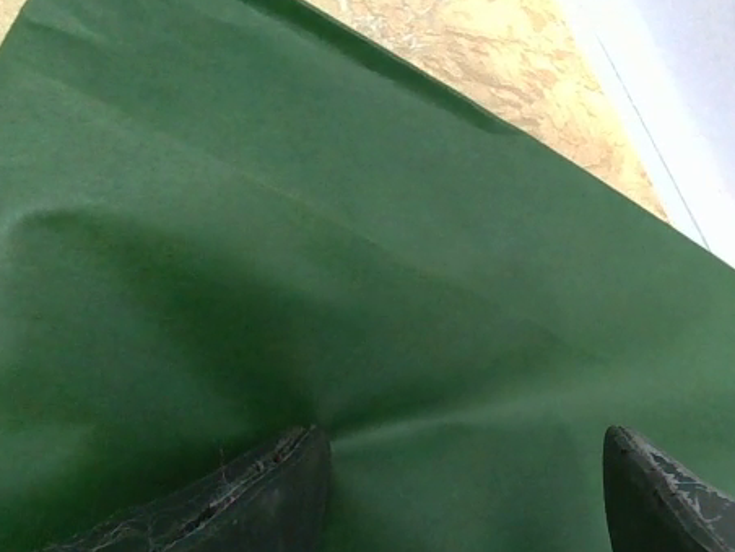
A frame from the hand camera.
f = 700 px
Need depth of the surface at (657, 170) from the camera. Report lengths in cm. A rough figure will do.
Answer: 30 centimeters
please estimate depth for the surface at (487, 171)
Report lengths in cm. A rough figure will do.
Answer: 18 centimeters
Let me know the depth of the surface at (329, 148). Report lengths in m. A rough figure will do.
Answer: 0.17 meters
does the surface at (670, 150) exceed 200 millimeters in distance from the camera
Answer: Yes
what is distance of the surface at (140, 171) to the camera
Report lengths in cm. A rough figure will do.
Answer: 15 centimeters
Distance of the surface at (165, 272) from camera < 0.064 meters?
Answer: No
